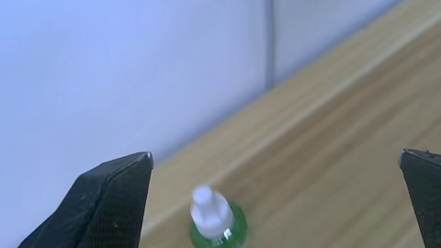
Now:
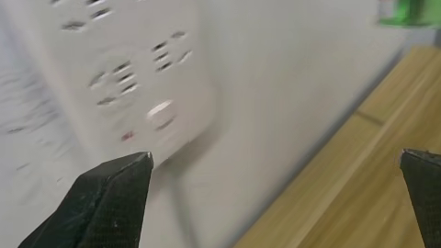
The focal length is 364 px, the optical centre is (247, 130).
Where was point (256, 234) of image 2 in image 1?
[331, 60]
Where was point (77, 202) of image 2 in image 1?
on the gripper
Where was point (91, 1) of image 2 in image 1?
out of view
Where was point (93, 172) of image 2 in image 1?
on the gripper
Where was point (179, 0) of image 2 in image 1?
out of view
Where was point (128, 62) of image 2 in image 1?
out of view
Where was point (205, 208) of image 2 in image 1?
[291, 8]
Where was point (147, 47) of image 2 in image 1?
out of view
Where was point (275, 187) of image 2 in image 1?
[355, 21]
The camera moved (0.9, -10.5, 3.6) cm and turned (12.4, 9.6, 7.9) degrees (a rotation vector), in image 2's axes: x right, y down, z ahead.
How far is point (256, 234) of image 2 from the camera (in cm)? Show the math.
Same point in image 1: (331, 60)
Lens distortion: small
Corrected for the turn = (331, 60) rotated by (-12.4, -9.6, -7.9) degrees = (263, 134)
Parallax in y = 134 - 234 = -100 px
Pixels from centre = 134 - 130 = 4 px
Depth = (focal length * move down - pixels from centre * move ahead) / parallax = (364 * (-10.5) - 4 * 3.6) / (-100) = (-3822 - 14.4) / (-100) = -3836.4 / (-100) = 38.4 cm
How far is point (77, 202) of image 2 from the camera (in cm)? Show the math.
Same point in image 1: it moves with the camera, so can't triangulate
Depth: about 7.0 cm
